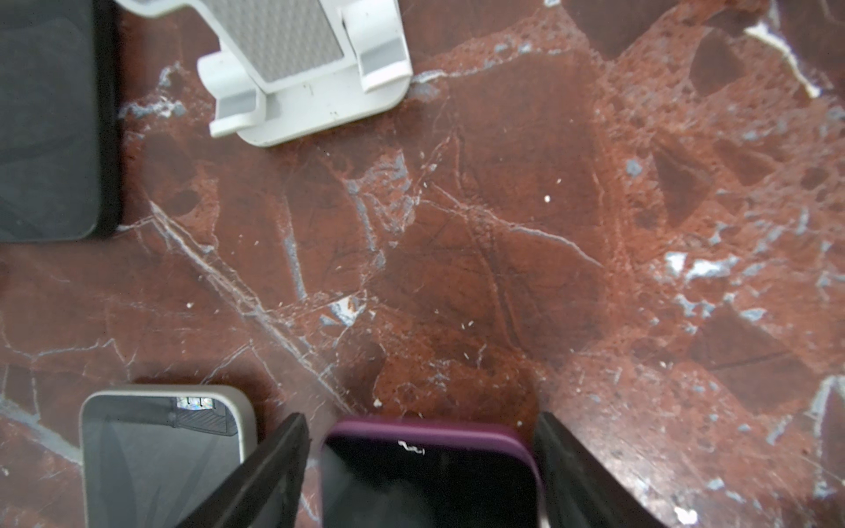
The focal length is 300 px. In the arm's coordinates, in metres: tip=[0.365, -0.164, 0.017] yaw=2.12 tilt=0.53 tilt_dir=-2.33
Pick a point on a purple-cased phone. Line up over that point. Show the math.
Purple-cased phone: pixel (429, 475)
Going straight down, the gripper lands at: (418, 434)
Gap right in the picture ~ 0.003 m
Gap up in the picture ~ -0.010 m
Picture right, in the arm's axes = (cos(yaw), sin(yaw)) = (cos(2.12), sin(2.12)) = (-0.522, 0.853)
Picture up, in the arm's axes = (-sin(yaw), cos(yaw)) = (-0.853, -0.522)
Move = gap right * picture right + gap up * picture up = 0.003 * (-0.522, 0.853) + (-0.010) * (-0.853, -0.522) = (0.007, 0.008) m
Target = tip + move = (0.365, -0.164) + (0.007, 0.008) = (0.372, -0.156) m
Distance to move = sqrt(0.007**2 + 0.008**2) = 0.011 m
Lined up before moving (within 0.02 m)? 0.011 < 0.02, so yes
